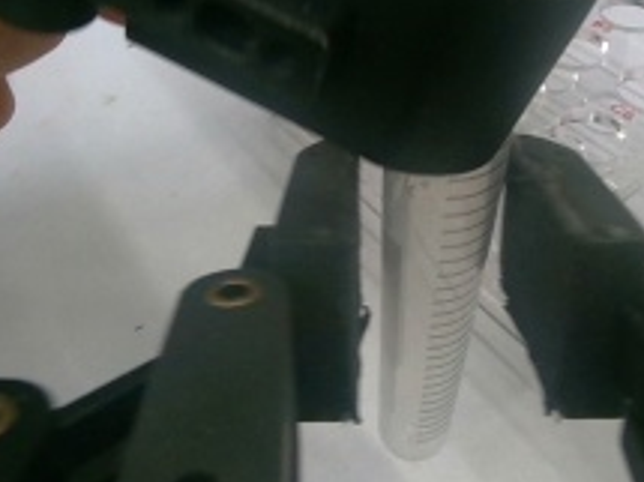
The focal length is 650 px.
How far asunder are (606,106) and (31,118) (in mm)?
238

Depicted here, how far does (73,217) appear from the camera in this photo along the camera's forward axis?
248 mm

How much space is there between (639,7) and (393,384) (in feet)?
0.419

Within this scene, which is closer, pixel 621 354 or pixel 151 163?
pixel 621 354

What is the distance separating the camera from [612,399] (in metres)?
0.078

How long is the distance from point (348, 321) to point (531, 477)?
11.6 cm

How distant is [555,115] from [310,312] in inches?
3.89

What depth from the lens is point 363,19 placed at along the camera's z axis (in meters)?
0.053

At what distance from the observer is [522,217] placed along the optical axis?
3.28 inches

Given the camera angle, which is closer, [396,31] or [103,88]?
[396,31]

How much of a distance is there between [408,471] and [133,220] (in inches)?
5.25

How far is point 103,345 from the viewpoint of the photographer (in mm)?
212

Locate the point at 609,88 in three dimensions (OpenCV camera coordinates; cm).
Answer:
(7.0, -3.7, 15.0)

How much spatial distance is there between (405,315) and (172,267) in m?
0.139

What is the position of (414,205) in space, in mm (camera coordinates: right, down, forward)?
(12, -5, 85)

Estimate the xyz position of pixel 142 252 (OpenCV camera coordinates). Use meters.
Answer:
(-0.061, 0.004, 0.233)

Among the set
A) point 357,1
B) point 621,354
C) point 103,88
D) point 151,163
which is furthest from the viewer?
point 103,88

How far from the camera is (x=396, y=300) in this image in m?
0.102

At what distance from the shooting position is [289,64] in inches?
2.33

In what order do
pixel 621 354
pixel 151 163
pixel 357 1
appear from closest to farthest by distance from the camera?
pixel 357 1 → pixel 621 354 → pixel 151 163

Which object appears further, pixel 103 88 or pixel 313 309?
pixel 103 88

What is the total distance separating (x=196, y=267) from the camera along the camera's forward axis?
225mm

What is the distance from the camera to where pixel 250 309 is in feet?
0.218
